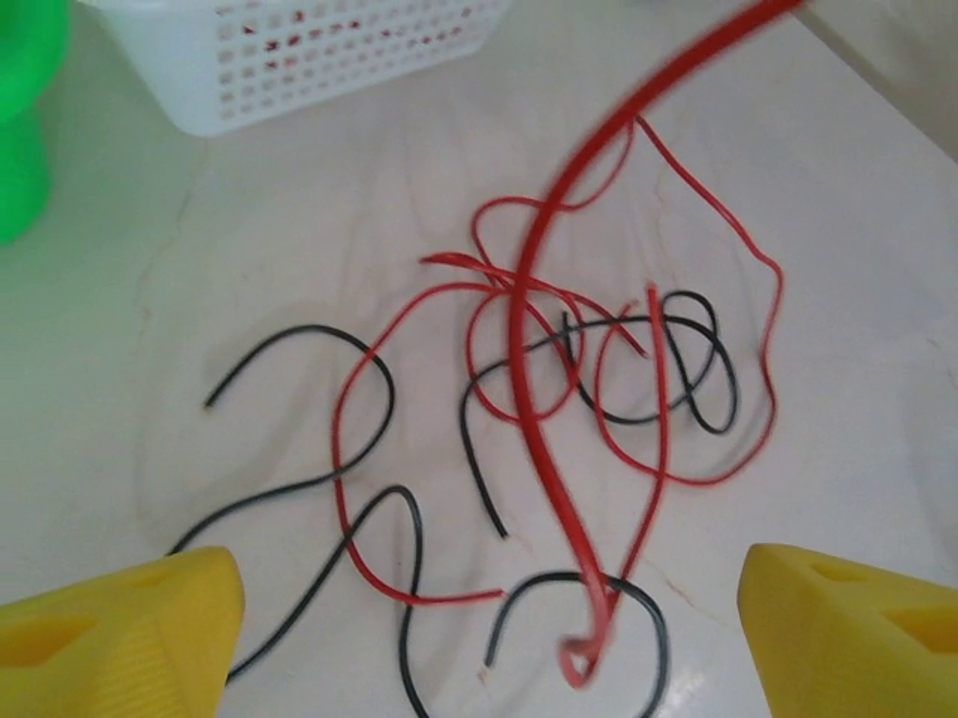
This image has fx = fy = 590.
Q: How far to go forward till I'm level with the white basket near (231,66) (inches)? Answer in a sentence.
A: To be level with the white basket near (231,66), the gripper must still advance 7.9 inches.
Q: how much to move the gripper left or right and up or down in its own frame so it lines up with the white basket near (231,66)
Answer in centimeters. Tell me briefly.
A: Move the gripper 10.6 centimeters left and 7.6 centimeters up.
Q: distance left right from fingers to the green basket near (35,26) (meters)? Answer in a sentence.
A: Centering the tool tip on the green basket near (35,26) calls for a sideways translation of 0.142 meters left.
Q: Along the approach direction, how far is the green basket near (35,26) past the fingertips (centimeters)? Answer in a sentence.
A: The axial distance from the jaws to the green basket near (35,26) is 14.0 centimeters.
